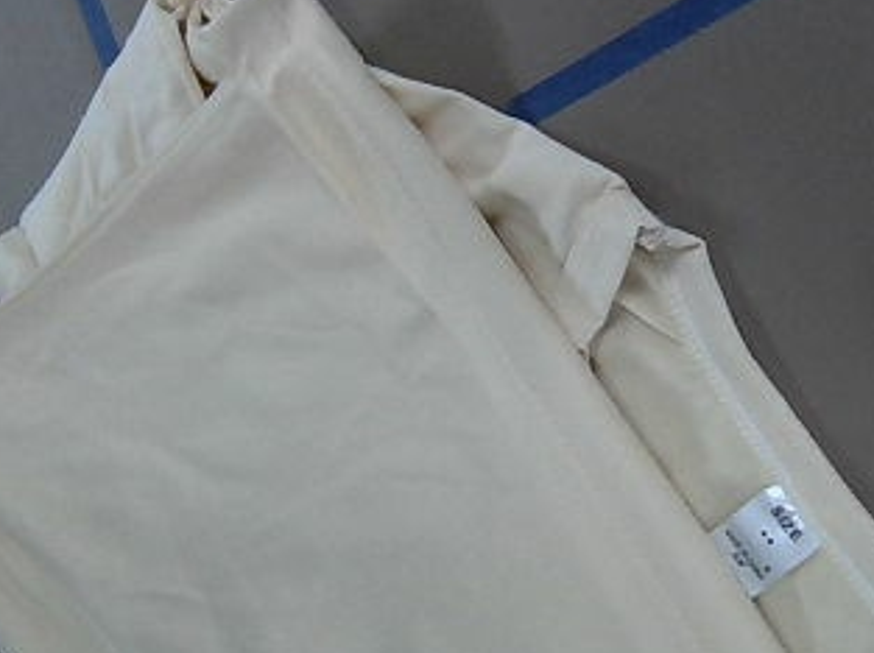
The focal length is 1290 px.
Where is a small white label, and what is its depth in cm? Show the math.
Location: (766, 542)
Edge pixels: (732, 563), (797, 515)
Size in the image = sqrt((797 - 732)^2 + (563 - 515)^2) = 81 px
Actual size: about 2.3 cm
Distance from the camera = focal length * actual size / size in the image = 1290 * 2.3 / 81 = 36.6 cm
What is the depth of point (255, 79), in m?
0.380
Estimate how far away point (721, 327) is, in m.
0.340
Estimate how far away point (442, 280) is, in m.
0.362
